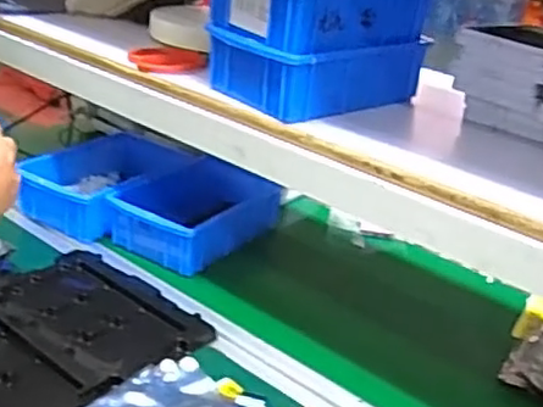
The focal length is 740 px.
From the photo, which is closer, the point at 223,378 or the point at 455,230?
the point at 455,230

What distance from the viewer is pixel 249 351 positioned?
72.5cm

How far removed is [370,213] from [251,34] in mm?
188

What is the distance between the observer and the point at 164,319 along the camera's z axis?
756 millimetres

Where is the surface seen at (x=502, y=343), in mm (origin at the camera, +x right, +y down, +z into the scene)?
(242, 146, 786)

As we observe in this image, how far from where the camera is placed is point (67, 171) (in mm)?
977

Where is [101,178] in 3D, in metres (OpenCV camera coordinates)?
(-0.228, -0.034, 1.009)

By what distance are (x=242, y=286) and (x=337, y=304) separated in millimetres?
112

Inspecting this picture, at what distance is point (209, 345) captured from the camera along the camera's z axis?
0.73 meters

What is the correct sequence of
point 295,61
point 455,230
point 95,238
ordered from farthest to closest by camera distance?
1. point 95,238
2. point 295,61
3. point 455,230

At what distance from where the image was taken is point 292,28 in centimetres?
61.2

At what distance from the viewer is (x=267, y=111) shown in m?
0.66

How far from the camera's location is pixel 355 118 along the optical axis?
0.74 m

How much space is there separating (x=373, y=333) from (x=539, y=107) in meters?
0.32

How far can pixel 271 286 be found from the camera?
0.88 meters

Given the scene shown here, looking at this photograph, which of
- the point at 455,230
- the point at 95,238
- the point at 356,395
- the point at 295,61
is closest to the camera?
the point at 455,230

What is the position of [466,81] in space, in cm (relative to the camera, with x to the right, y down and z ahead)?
(18.1, -11.4, 67.9)

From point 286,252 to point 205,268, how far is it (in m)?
0.12

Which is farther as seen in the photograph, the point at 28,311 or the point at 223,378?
the point at 28,311

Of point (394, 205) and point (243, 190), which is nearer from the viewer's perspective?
point (394, 205)

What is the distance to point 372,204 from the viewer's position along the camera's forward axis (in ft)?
1.98

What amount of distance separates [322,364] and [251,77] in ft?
0.95

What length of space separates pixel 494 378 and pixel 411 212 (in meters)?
0.25
